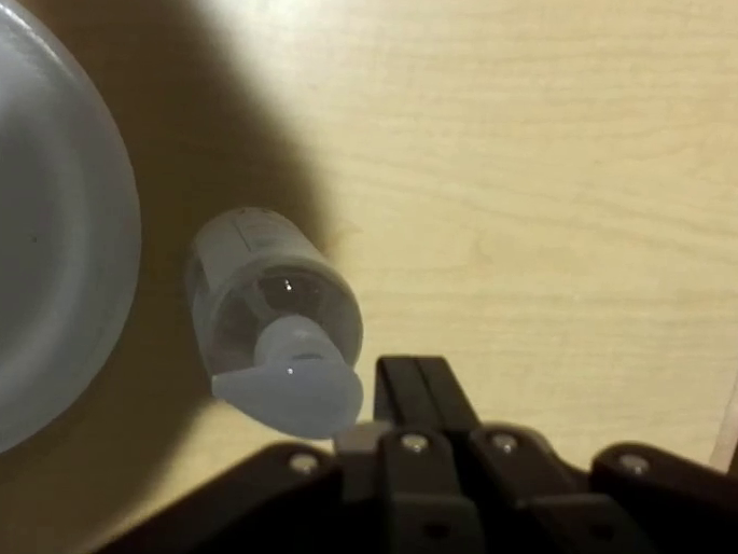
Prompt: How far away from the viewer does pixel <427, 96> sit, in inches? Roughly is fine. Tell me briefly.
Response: About 14 in.

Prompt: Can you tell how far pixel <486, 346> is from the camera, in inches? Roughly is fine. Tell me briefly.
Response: Somewhere near 16 in.

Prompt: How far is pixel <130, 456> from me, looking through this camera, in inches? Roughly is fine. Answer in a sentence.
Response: Pixel <130, 456> sits about 15 in away.

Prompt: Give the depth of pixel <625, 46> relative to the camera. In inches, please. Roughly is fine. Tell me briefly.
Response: Close to 15 in.

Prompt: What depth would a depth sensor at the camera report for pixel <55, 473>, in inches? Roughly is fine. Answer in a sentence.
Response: It's roughly 14 in from the lens.

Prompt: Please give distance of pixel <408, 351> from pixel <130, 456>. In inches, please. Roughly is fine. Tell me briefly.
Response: Around 6 in.

